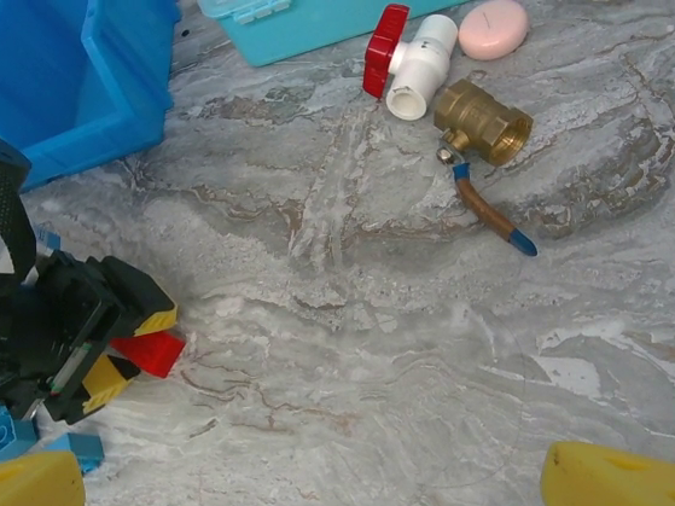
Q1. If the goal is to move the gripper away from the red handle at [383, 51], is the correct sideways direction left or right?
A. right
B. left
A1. B. left

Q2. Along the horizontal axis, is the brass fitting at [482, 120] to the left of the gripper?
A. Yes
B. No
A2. B. No

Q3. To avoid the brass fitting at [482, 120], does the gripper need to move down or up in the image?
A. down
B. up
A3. A. down

